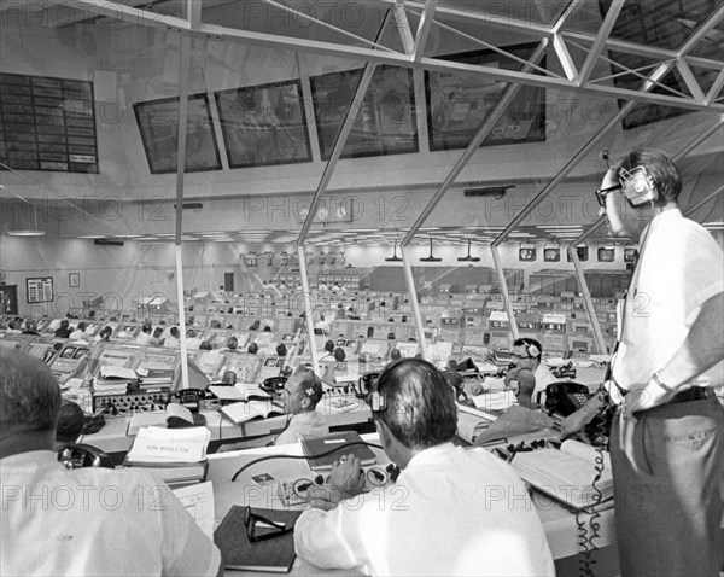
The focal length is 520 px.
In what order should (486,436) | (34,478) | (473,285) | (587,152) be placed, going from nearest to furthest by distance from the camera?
(34,478) < (486,436) < (587,152) < (473,285)

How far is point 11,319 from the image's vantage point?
430cm

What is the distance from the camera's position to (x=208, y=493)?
1.47 m

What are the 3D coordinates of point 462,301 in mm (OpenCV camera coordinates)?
(1063, 134, 5523)

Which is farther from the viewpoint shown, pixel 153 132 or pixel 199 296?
pixel 199 296

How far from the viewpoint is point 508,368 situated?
4203mm

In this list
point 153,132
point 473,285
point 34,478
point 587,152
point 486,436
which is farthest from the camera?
point 473,285

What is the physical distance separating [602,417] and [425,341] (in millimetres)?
3074

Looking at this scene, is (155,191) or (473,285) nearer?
(155,191)

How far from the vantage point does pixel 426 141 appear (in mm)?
4516

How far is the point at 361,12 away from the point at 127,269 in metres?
2.87

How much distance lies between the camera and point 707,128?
16.4 ft

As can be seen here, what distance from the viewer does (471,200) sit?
5.14 m

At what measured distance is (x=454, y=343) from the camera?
5.30 meters

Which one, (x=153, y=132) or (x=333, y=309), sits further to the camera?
(x=333, y=309)

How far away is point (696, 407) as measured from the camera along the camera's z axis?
4.34 ft

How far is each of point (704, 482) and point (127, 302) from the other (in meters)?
4.47

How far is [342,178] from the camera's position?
441cm

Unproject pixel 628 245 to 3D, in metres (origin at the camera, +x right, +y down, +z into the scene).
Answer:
(3.00, -0.48, 5.91)

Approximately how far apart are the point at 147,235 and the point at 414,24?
107 inches

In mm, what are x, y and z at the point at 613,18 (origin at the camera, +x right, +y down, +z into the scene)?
(1691, -1813, 3518)

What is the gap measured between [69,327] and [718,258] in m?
4.66

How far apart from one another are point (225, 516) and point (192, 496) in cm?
11
